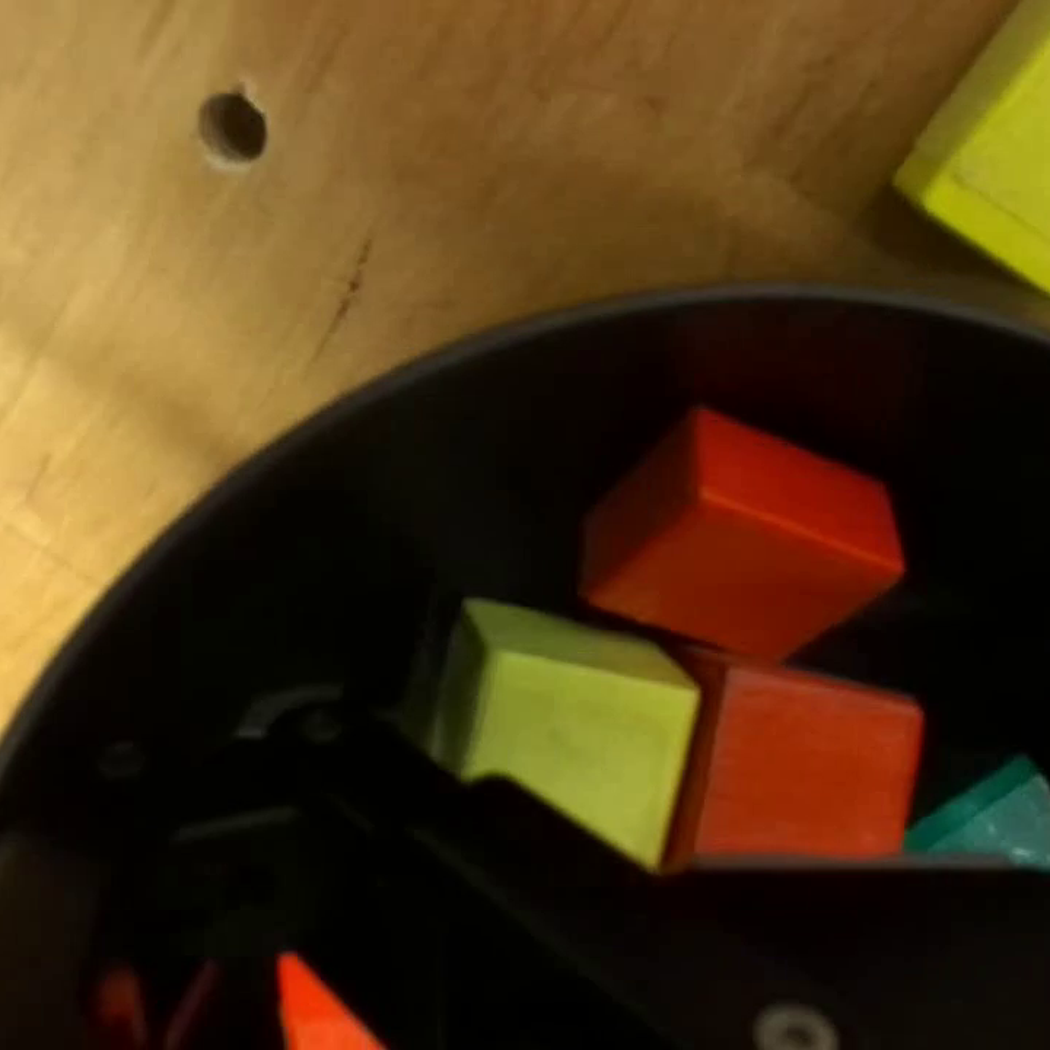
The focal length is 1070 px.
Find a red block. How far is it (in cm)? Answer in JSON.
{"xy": [741, 541], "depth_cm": 13.3}
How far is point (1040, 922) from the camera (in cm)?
8.9
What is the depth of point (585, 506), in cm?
15.0
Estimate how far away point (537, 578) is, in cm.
15.7
